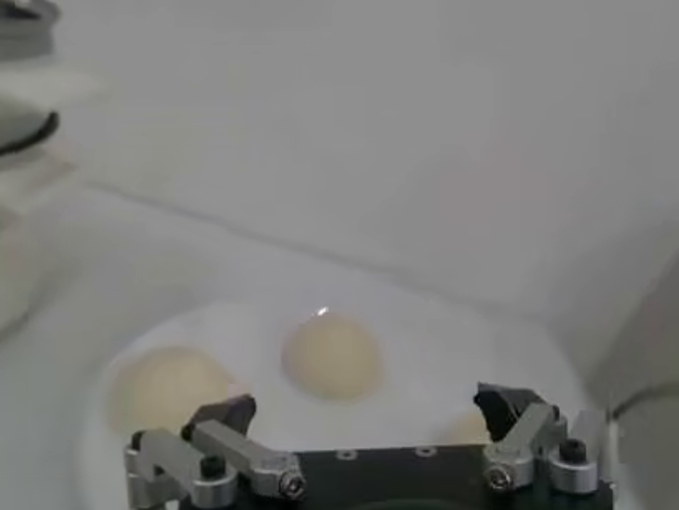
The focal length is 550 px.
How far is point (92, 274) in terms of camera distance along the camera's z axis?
507 mm

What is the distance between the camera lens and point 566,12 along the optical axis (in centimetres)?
53.0

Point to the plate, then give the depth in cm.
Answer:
(467,333), 60.1 cm

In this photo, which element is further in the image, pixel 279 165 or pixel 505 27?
pixel 279 165

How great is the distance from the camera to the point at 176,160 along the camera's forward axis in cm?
64.5

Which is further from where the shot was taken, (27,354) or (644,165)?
(644,165)

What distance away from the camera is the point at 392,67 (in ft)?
1.877

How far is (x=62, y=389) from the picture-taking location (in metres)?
0.369

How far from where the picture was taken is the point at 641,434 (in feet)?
2.226

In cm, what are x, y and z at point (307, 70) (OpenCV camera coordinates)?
(-3.3, -19.4, 58.4)

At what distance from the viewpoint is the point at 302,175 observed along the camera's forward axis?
63.5 centimetres

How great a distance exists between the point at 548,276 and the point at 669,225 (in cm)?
13.9

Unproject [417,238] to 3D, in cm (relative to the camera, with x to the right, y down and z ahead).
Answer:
(9.2, -1.9, 65.2)

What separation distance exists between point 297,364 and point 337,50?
325mm

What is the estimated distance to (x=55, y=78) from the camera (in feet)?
1.090

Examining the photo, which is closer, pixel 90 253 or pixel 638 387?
pixel 90 253

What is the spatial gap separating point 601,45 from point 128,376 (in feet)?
1.709

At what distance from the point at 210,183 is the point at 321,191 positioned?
0.133 m
